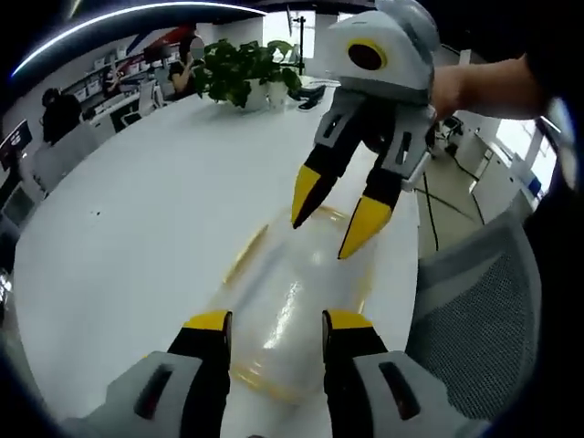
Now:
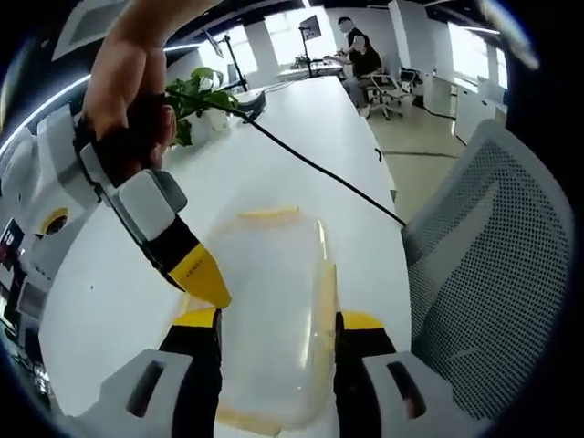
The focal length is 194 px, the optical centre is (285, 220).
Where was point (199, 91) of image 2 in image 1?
[271, 62]
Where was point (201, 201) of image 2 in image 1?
[249, 167]
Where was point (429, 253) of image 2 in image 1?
[433, 286]
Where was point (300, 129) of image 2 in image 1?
hidden
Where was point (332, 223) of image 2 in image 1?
hidden
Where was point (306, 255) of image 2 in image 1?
hidden
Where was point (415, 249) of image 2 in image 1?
[424, 279]
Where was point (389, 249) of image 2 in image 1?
[406, 272]
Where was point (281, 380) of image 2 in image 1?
[303, 356]
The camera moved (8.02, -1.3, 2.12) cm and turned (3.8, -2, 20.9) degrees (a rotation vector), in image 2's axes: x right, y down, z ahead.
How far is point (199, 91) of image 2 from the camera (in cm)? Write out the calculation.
In image 1: (271, 62)
Lens distortion: too large to triangulate
Estimated depth ≈ 48.3 cm
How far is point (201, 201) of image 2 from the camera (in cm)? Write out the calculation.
In image 1: (249, 167)
Lens distortion: too large to triangulate
Estimated depth ≈ 36.2 cm
